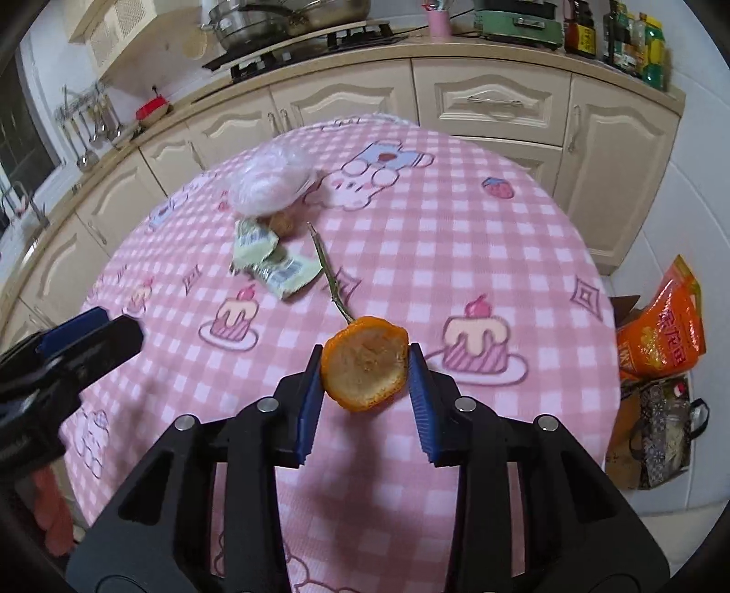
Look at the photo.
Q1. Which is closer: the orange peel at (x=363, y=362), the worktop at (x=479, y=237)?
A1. The orange peel.

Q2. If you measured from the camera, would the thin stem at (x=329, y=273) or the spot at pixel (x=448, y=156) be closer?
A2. The thin stem at (x=329, y=273).

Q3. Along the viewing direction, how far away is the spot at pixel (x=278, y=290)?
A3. 17.7 cm.

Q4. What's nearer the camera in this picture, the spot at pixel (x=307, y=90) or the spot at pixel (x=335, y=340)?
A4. The spot at pixel (x=335, y=340).

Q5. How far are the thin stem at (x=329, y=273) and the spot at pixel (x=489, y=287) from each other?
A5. 10.0 cm.

